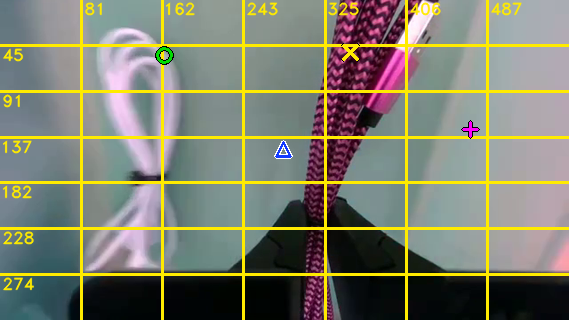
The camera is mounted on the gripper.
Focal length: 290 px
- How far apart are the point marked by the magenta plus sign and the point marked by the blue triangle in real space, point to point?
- 8.3 cm
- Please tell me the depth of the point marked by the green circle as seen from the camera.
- 12.8 cm
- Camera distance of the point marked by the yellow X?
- 7.5 cm
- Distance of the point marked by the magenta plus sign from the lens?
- 12.3 cm
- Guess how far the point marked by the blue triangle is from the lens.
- 14.0 cm
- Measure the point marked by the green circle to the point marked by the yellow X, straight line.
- 9.1 cm
